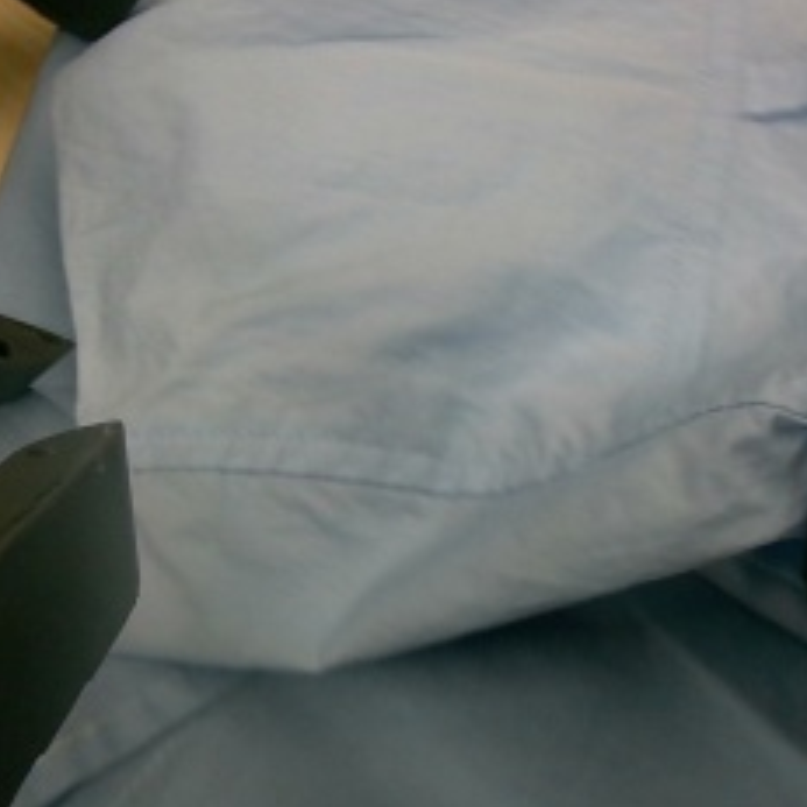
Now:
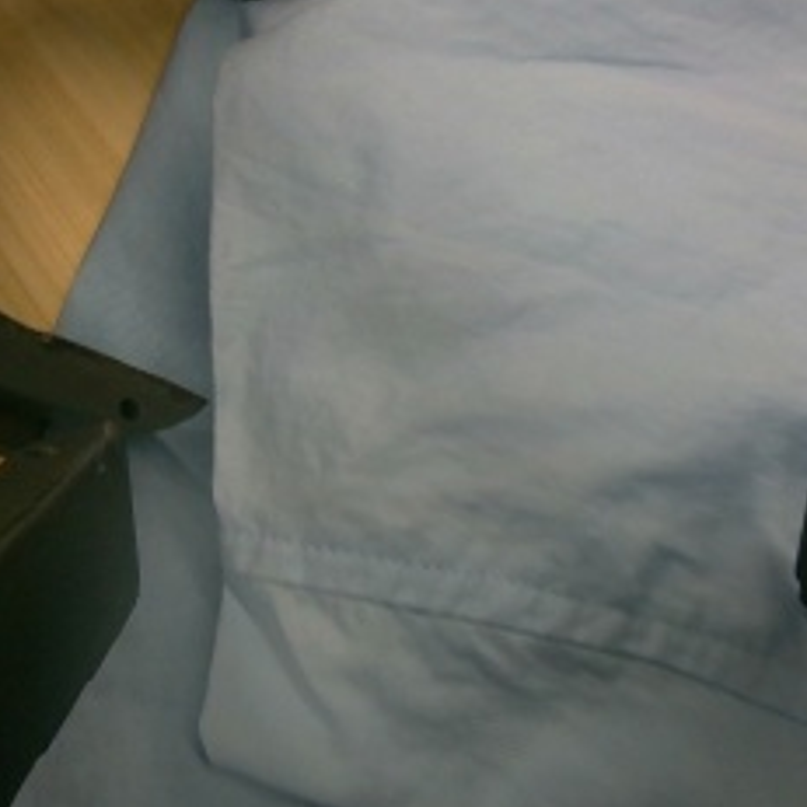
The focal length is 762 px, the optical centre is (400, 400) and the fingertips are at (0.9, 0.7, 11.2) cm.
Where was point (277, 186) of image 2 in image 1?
[109, 165]
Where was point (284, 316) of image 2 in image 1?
[124, 263]
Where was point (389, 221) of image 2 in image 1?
[200, 175]
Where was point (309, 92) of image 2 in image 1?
[127, 89]
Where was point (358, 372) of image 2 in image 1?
[183, 292]
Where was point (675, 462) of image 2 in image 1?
[446, 322]
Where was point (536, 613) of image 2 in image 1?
[350, 461]
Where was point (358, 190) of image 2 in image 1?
[172, 157]
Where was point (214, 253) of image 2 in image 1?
[64, 226]
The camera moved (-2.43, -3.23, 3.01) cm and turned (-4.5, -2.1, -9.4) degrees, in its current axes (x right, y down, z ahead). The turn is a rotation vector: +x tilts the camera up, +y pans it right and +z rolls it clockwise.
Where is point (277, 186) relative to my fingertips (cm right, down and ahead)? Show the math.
In image 1: (109, 165)
Lens distortion: small
Corrected for the turn = (109, 165) rotated by (4.5, 2.1, 9.4) degrees = (180, 58)
Parallax in y = 58 − 186 = -128 px
Pixels from centre = 58 − 400 = -342 px
Depth = (focal length × move down − pixels from centre × move ahead) ÷ parallax = (762 × (-3.23) − (-342) × 3.01) ÷ (-128) = (-2461.26 − (-1029.42)) ÷ (-128) = -1431.84 ÷ (-128) = 11.2 cm
Right of the camera = (x − centre x) × depth ÷ focal length = (277 − 400) × 11.2 ÷ 762 = -1.8 cm
Down from the camera = (y − centre y) × depth ÷ focal length = (186 − 400) × 11.2 ÷ 762 = -3.1 cm
Offset = (right, down, depth) − fingertips = (-1.8, -3.1, 11.2) − (0.9, 0.7, 11.2) = (-2.7, -3.8, 0.0) cm
Is that point where the fingertips would close? no
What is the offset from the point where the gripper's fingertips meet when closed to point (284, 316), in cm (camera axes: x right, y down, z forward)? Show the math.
In image 1: (124, 263)
Lens distortion: small
Corrected for the turn = (124, 263) rotated by (4.5, 2.1, 9.4) degrees = (181, 161)
Parallax in y = 161 − 316 = -155 px
Pixels from centre = 161 − 400 = -239 px
Depth = (focal length × move down − pixels from centre × move ahead) ÷ parallax = (762 × (-3.23) − (-239) × 3.01) ÷ (-155) = (-2461.26 − (-719.39)) ÷ (-155) = -1741.87 ÷ (-155) = 11.2 cm
Right of the camera = (x − centre x) × depth ÷ focal length = (284 − 400) × 11.2 ÷ 762 = -1.7 cm
Down from the camera = (y − centre y) × depth ÷ focal length = (316 − 400) × 11.2 ÷ 762 = -1.2 cm
Offset = (right, down, depth) − fingertips = (-1.7, -1.2, 11.2) − (0.9, 0.7, 11.2) = (-2.6, -1.9, 0.0) cm
Is that point where the fingertips would close? no
